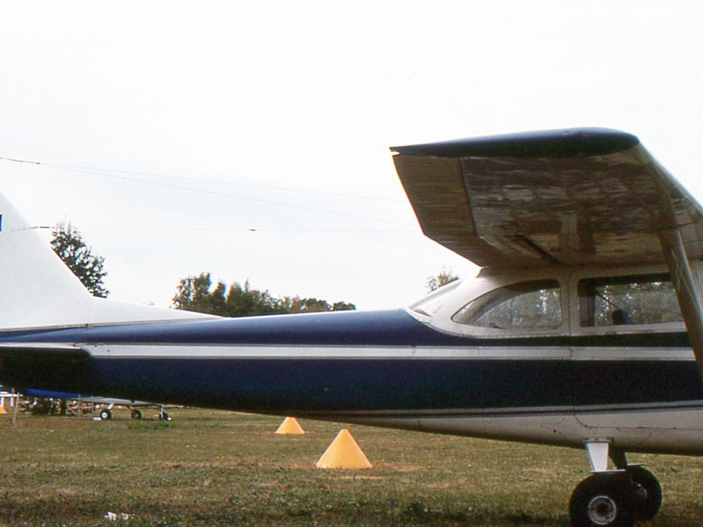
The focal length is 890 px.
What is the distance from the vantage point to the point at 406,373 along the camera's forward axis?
25.6ft

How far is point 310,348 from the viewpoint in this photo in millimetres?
8032

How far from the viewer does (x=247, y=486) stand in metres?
10.7

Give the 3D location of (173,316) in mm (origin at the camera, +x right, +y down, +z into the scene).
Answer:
(-1672, 508, 8660)

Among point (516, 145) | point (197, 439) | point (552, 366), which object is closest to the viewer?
point (516, 145)

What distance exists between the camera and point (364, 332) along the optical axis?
26.1 ft

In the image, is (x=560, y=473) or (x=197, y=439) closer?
(x=560, y=473)

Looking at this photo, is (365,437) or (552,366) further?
(365,437)

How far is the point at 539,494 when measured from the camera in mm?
9817

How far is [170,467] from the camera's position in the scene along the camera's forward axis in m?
13.2

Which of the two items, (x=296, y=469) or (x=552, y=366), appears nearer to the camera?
(x=552, y=366)

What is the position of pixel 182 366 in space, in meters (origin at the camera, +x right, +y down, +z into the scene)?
(-1.52, 0.93, 8.25)

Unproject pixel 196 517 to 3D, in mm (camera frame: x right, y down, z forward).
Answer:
(-1356, 2244, 7958)

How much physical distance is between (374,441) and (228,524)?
1305cm

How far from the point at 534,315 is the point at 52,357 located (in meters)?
4.39

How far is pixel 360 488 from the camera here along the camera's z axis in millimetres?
10387

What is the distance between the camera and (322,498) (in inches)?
371

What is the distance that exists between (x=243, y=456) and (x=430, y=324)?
8791mm

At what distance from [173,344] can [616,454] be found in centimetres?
416

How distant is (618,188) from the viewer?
5.91 meters

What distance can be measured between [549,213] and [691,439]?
2.34 m

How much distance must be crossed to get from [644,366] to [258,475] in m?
6.46

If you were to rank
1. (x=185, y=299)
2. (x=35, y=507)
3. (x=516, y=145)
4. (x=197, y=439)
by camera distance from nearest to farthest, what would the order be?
(x=516, y=145) → (x=35, y=507) → (x=197, y=439) → (x=185, y=299)
